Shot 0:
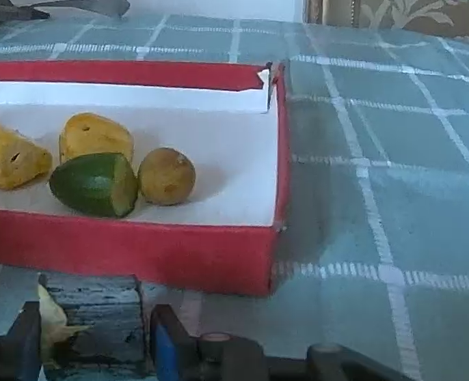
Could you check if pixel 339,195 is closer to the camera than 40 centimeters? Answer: yes
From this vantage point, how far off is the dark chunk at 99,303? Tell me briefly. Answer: About 12.5 centimeters from the camera.
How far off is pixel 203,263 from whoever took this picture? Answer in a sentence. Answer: Pixel 203,263 sits about 19.9 centimeters away.
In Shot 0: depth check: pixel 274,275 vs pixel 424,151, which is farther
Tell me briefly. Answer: Farther: pixel 424,151
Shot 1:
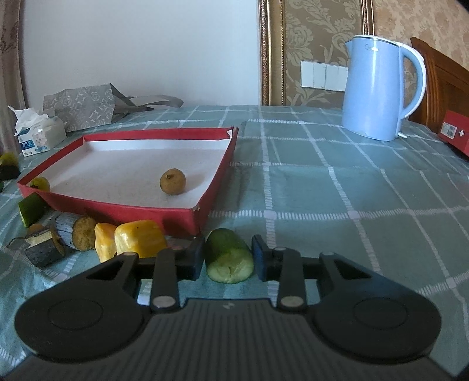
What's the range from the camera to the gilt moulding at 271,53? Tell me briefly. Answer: 58.3 centimeters or so.
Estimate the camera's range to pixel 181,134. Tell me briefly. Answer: 33.9 centimeters from the camera.
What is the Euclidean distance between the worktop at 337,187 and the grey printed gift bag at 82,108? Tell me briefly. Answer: Estimated: 65.4 centimeters.
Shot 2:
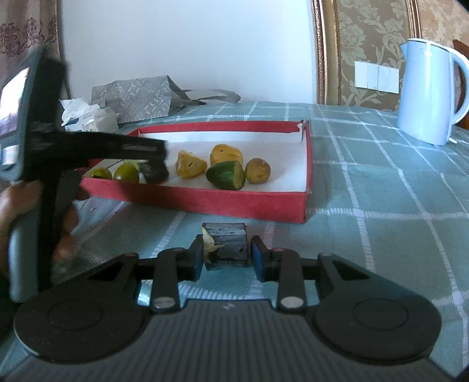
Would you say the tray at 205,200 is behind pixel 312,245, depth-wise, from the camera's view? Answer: yes
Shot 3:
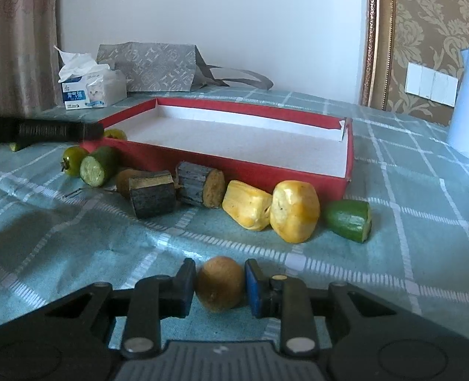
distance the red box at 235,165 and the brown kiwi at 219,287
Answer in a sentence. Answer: I get 13.3 centimeters.
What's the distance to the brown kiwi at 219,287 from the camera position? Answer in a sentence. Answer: It's 12.3 centimeters away.
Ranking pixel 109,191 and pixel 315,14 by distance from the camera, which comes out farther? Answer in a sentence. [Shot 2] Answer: Pixel 315,14 is deeper.
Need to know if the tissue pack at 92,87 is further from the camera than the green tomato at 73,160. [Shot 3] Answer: yes
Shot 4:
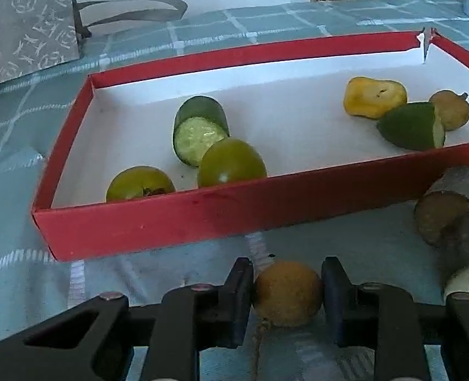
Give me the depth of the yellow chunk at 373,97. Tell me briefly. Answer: Roughly 26.2 centimeters.
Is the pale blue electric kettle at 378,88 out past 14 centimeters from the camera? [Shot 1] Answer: yes
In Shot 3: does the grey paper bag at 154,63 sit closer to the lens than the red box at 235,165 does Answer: no
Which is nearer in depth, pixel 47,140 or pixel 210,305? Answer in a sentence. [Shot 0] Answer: Pretty sure it's pixel 210,305.
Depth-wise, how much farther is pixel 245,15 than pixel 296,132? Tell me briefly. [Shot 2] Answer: Something like 28.4 centimeters.
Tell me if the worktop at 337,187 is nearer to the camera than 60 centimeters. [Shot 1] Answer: yes
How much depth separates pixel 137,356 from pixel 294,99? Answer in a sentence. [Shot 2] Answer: It's 70.5 centimeters farther away.
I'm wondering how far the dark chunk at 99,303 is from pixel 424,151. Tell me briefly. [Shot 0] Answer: Somewhere around 27.8 centimeters.
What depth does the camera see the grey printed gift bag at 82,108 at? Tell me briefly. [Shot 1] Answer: 50.2 centimeters, roughly.
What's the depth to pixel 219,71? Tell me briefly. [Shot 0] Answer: 35.1 centimeters.
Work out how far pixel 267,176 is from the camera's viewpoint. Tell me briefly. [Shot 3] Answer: Depth: 23.1 centimeters.
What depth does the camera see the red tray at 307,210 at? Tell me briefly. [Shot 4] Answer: Estimated at 20.1 centimeters.
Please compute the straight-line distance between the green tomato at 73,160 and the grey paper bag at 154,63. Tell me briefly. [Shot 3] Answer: Looks like 44.2 centimeters.
